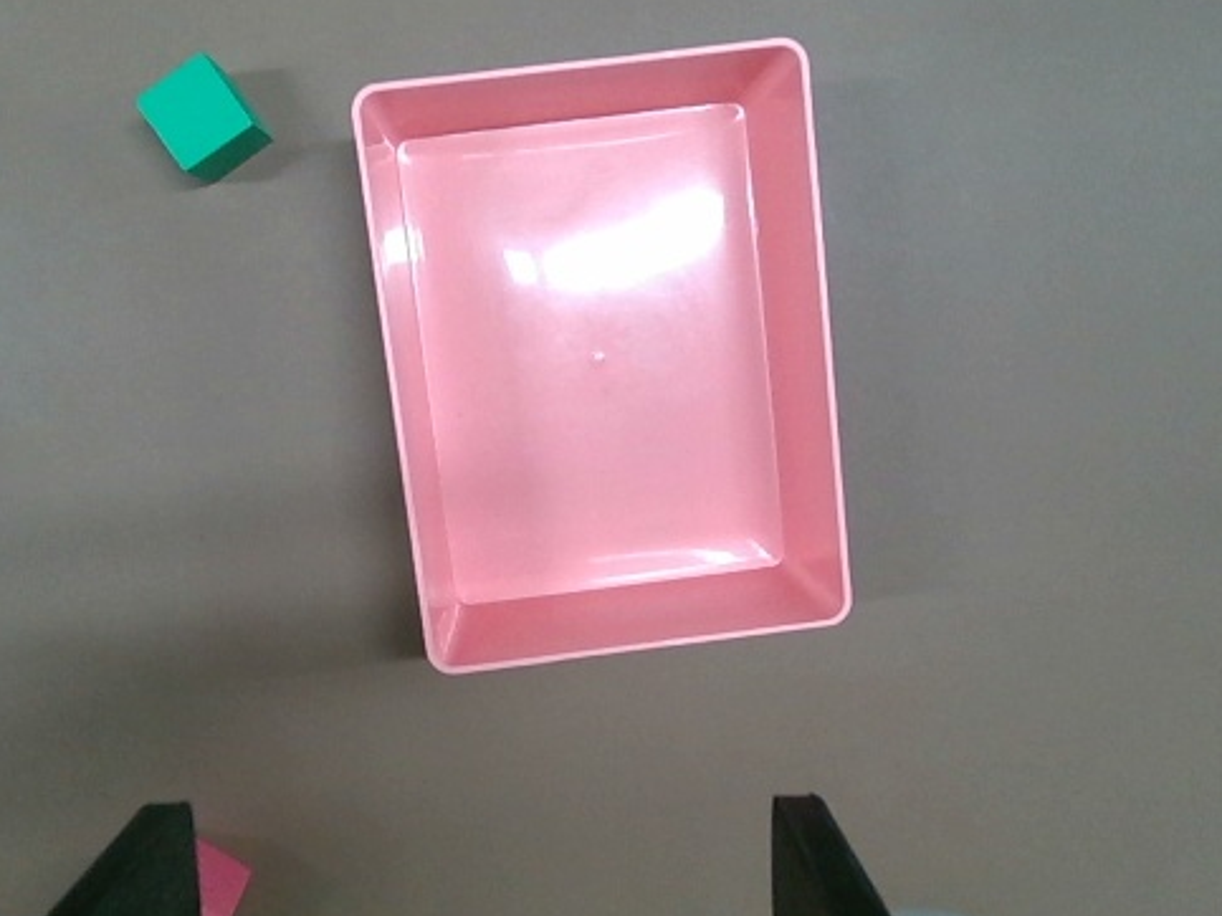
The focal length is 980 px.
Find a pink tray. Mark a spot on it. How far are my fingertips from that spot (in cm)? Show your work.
Where the fingertips would meet: pixel (485, 813), depth: about 16.4 cm
Pink tray: pixel (823, 350), depth: about 53.6 cm
Ahead = object depth - fingertip depth = 53.6 - 16.4 = 37.2 cm
Right of the fingertips: about 16.1 cm
Down from the fingertips: about -11.8 cm
Distance = sqrt(ahead^2 + right^2 + down^2) = sqrt(37.2^2 + 16.1^2 + (-11.8)^2) = 42.2 cm
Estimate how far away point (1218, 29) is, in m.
0.61
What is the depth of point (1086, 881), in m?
0.69
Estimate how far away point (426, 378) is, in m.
0.62
